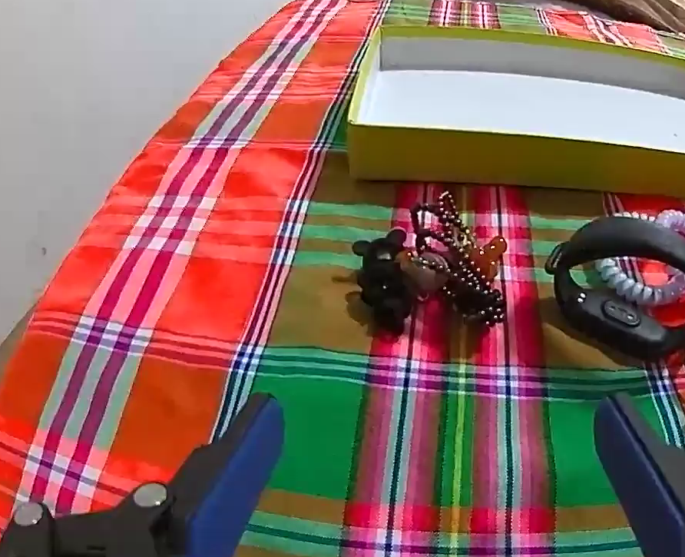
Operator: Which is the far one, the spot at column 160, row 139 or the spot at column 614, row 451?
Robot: It would be the spot at column 160, row 139.
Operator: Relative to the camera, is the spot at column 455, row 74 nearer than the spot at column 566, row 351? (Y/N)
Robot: N
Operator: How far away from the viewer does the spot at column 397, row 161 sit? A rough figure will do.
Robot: Estimated at 0.23 meters.
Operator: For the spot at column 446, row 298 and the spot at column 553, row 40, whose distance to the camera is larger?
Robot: The spot at column 553, row 40 is deeper.
